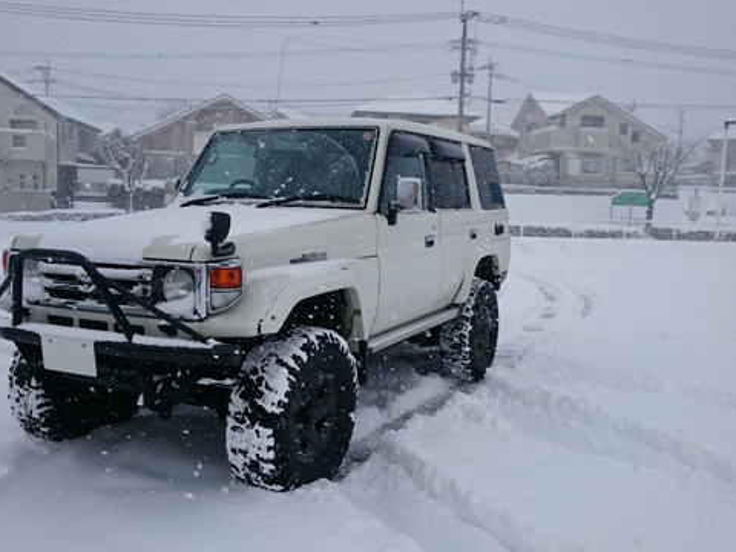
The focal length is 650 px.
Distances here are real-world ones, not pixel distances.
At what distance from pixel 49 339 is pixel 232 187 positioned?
70.8 inches

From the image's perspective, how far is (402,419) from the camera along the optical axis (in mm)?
4877

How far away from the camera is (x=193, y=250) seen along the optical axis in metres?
3.06

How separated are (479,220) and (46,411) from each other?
12.6 ft

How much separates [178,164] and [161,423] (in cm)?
3905

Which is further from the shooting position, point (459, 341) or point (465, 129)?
point (465, 129)

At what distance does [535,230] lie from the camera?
91.4 ft

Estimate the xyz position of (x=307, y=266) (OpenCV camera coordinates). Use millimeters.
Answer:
(-332, -55, 3576)

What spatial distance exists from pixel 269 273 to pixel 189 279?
40cm

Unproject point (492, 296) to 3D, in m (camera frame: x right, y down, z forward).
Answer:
(1.20, 0.20, 6.26)

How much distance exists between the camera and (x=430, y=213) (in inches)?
195

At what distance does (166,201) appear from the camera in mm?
5040

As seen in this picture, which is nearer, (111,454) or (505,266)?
(111,454)

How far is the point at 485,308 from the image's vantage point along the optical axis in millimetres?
6121

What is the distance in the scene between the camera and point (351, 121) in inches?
183

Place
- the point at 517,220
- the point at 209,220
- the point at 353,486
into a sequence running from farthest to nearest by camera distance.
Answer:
the point at 517,220
the point at 353,486
the point at 209,220

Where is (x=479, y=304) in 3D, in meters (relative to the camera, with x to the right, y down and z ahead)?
(1.01, 0.26, 5.97)

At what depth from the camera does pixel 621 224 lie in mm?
31273

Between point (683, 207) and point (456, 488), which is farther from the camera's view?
point (683, 207)

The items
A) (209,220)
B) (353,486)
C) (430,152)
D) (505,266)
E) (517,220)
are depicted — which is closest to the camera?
(209,220)

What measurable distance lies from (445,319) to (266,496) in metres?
2.48

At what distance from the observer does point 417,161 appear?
501 cm

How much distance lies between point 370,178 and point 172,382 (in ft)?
6.00
